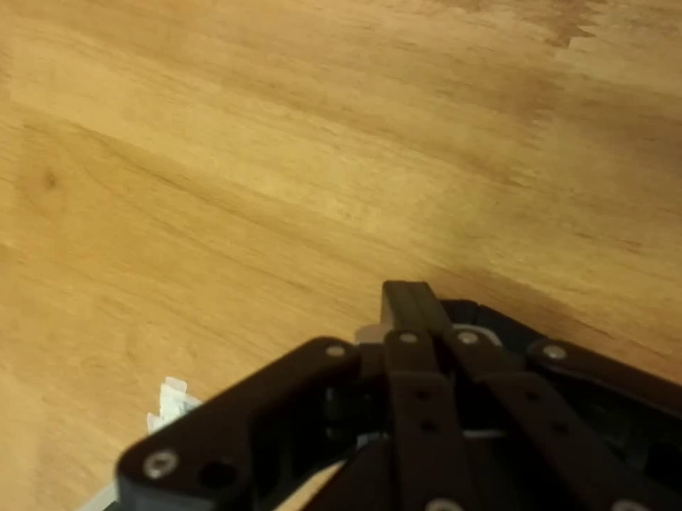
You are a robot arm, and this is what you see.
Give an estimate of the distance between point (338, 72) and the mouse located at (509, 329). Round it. 11 cm
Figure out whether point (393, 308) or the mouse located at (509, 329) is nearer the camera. point (393, 308)
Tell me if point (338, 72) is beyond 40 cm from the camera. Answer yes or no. no
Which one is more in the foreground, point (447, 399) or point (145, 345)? point (447, 399)
